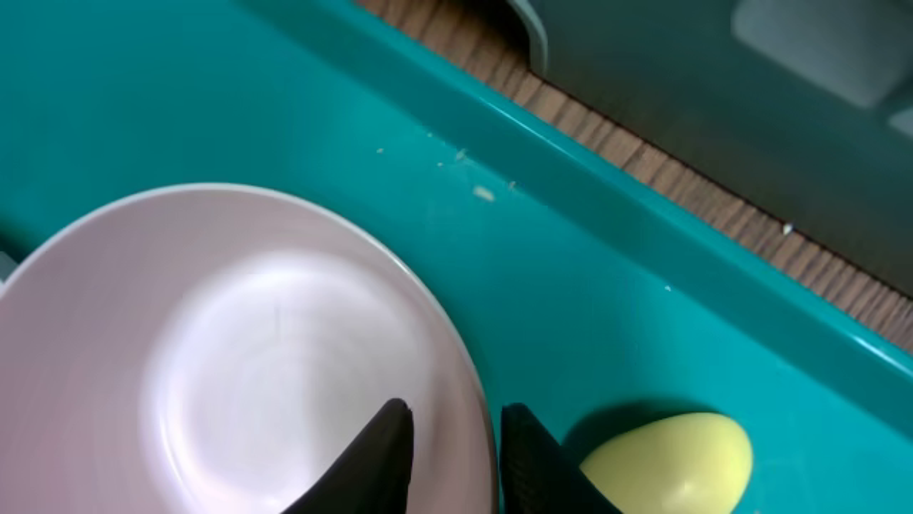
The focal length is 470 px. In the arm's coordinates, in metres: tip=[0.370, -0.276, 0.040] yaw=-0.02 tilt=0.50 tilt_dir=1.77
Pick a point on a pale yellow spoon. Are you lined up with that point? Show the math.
Pale yellow spoon: pixel (671, 457)
Going straight down, the gripper lands at: (465, 396)
Error right in the image ≈ 0.054 m
Error up in the image ≈ -0.018 m
Image right, in the arm's axes = (cos(yaw), sin(yaw)) = (cos(-0.02), sin(-0.02)) = (1.000, -0.020)
Image up, in the arm's axes = (-sin(yaw), cos(yaw)) = (0.020, 1.000)
Move = error right * image right + error up * image up = 0.054 * (1.000, -0.020) + (-0.018) * (0.020, 1.000) = (0.054, -0.019) m
Target = tip + move = (0.370, -0.276) + (0.054, -0.019) = (0.424, -0.295) m
Length of the move = sqrt(0.054^2 + (-0.019)^2) = 0.057 m
Lined up (within 0.02 m)? 0.057 >= 0.02, so no
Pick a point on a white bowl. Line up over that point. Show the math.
White bowl: pixel (258, 359)
Going straight down, the gripper lands at: (465, 396)
Error right in the image ≈ -0.057 m
Error up in the image ≈ 0.007 m
Image right, in the arm's axes = (cos(yaw), sin(yaw)) = (cos(-0.02), sin(-0.02)) = (1.000, -0.020)
Image up, in the arm's axes = (-sin(yaw), cos(yaw)) = (0.020, 1.000)
Move = error right * image right + error up * image up = -0.057 * (1.000, -0.020) + 0.007 * (0.020, 1.000) = (-0.057, 0.008) m
Target = tip + move = (0.370, -0.276) + (-0.057, 0.008) = (0.313, -0.268) m
Length of the move = sqrt((-0.057)^2 + 0.008^2) = 0.058 m
Lined up already (within 0.02 m)? 0.058 >= 0.02, so no
